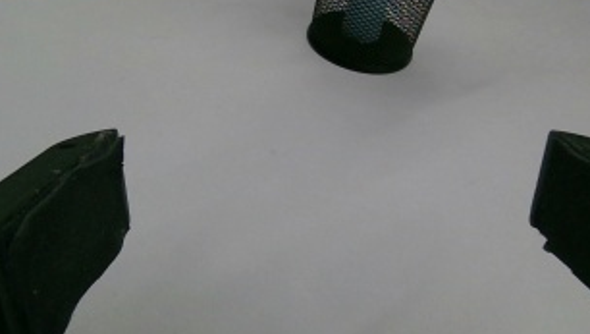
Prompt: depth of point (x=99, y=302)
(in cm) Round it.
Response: about 16 centimetres

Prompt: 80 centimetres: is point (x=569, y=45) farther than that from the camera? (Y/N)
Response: N

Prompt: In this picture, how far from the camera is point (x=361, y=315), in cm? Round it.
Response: about 17 centimetres

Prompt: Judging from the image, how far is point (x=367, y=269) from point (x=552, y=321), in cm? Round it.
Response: about 8 centimetres

